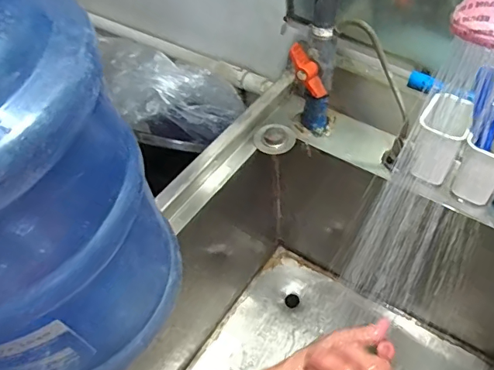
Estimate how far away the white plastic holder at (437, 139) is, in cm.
69.6
